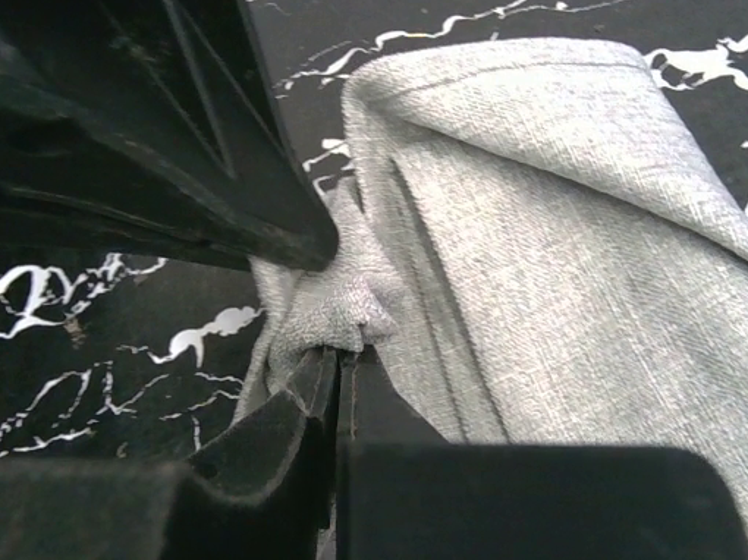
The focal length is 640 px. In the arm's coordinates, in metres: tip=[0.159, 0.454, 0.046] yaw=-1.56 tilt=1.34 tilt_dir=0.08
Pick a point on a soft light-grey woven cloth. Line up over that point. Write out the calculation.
Soft light-grey woven cloth: at (577, 302)
Spot straight below the gripper: (340, 354)
Error right in the image ≈ 0.056 m
Error up in the image ≈ 0.014 m
Image right, in the arm's axes = (cos(yaw), sin(yaw)) = (cos(-1.56), sin(-1.56)) = (0.011, -1.000)
Image up, in the arm's axes = (-sin(yaw), cos(yaw)) = (1.000, 0.011)
Move = error right × image right + error up × image up = 0.056 × (0.011, -1.000) + 0.014 × (1.000, 0.011) = (0.015, -0.056) m
Target = tip + move = (0.159, 0.454) + (0.015, -0.056) = (0.174, 0.398) m
Length of the move = √(0.015² + (-0.056)²) = 0.058 m
Lined up before the move (within 0.02 m)? 0.058 ≥ 0.02, so no
